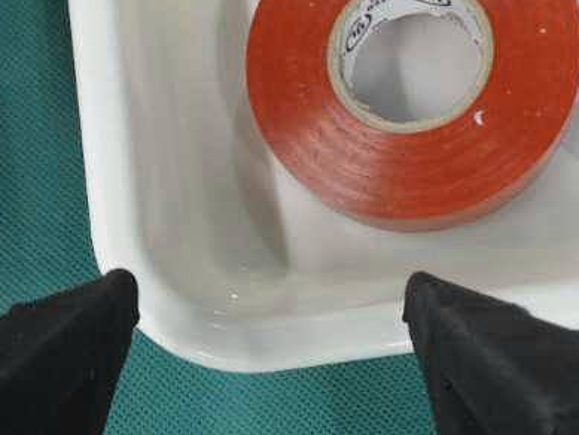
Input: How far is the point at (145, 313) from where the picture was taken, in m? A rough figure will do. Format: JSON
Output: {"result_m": 0.19}
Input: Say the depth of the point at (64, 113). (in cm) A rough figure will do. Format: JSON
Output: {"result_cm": 24}
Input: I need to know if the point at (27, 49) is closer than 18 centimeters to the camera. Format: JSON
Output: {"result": false}
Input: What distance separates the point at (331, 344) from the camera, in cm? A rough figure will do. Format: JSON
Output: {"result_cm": 19}
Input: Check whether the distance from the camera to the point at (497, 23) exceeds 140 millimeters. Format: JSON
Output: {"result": true}
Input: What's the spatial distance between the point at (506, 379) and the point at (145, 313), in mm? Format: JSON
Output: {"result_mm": 94}
